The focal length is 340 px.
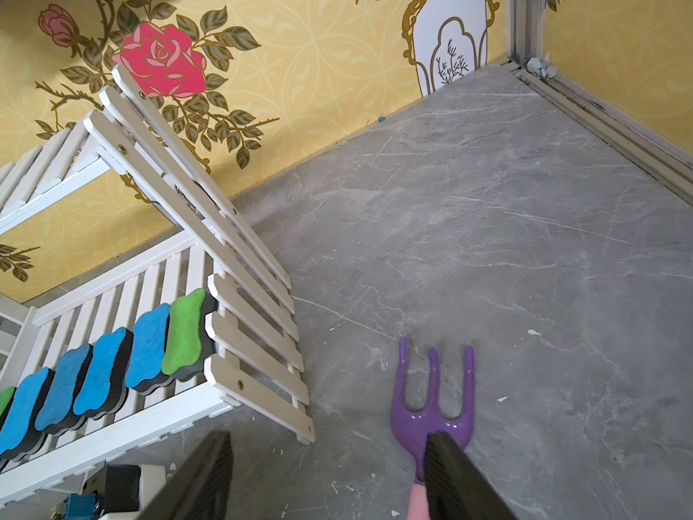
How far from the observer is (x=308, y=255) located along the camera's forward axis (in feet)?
1.612

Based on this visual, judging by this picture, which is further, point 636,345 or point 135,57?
point 135,57

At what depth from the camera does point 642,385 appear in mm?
294

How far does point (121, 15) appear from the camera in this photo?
45.6cm

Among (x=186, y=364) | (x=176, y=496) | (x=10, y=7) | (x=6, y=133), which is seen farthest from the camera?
(x=6, y=133)

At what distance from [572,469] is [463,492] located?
0.272 m

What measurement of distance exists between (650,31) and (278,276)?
1.673 ft

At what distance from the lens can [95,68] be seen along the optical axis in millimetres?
488

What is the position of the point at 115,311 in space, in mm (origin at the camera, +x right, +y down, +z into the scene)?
(-269, 56, 377)

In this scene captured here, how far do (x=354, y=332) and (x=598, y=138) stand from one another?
0.375 meters

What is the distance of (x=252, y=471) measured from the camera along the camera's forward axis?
348mm

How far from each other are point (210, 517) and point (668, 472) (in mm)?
328

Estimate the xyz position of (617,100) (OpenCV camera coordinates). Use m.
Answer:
(0.365, -0.203, 0.491)

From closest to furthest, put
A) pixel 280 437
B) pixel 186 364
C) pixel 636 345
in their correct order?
pixel 186 364 → pixel 636 345 → pixel 280 437

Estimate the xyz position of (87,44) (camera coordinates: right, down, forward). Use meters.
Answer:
(-0.381, -0.295, 0.467)

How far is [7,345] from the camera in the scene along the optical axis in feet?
1.177

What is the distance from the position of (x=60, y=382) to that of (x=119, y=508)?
0.136m

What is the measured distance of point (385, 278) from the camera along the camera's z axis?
0.428 meters

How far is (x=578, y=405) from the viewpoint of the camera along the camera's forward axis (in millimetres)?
299

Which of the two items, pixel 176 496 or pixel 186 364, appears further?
pixel 186 364

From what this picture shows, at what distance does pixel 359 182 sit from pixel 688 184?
377 millimetres

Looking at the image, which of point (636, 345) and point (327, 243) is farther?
point (327, 243)

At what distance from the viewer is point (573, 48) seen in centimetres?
53.0
